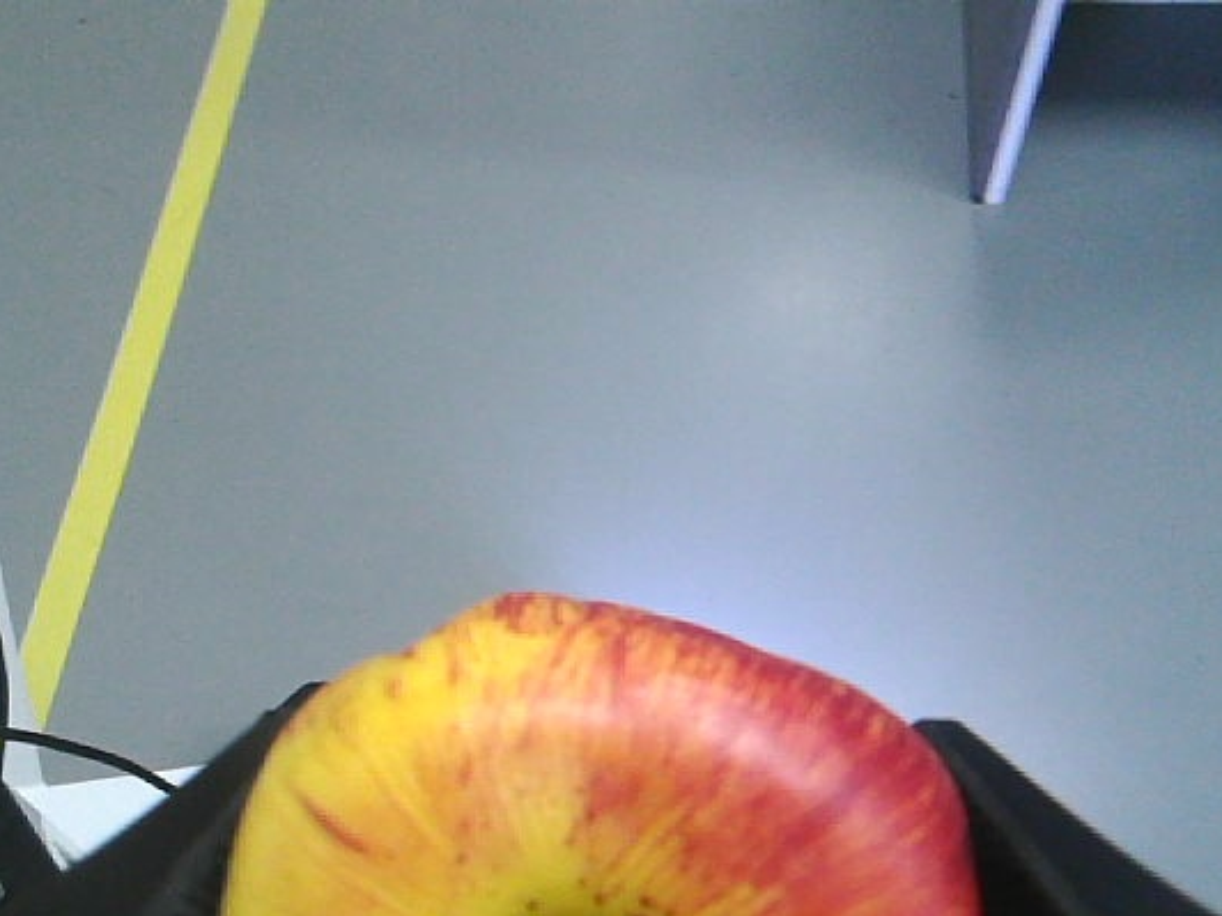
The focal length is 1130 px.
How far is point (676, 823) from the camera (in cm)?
9.0
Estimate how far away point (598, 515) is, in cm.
129.0
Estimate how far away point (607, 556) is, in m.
1.269
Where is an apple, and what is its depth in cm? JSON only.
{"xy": [577, 850], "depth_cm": 8.9}
